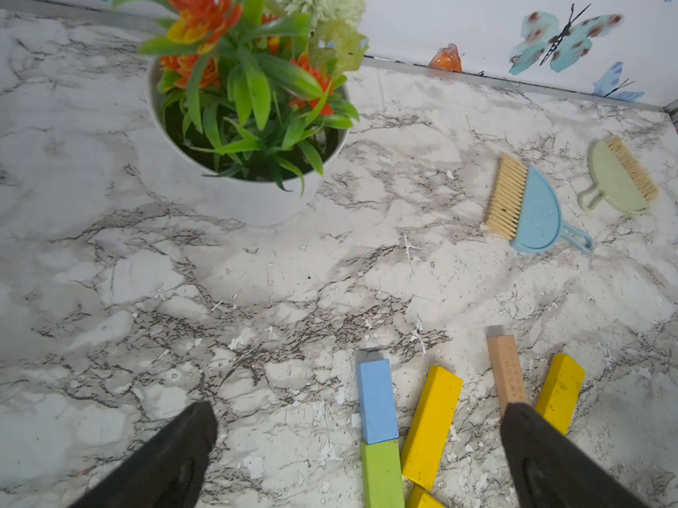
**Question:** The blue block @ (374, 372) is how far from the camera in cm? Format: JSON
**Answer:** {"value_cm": 26.9}

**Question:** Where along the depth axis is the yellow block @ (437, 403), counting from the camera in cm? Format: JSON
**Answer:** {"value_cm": 27.6}

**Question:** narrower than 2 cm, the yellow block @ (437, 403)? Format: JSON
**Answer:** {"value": false}

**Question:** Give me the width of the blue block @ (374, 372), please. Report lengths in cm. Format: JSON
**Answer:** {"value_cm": 3.0}

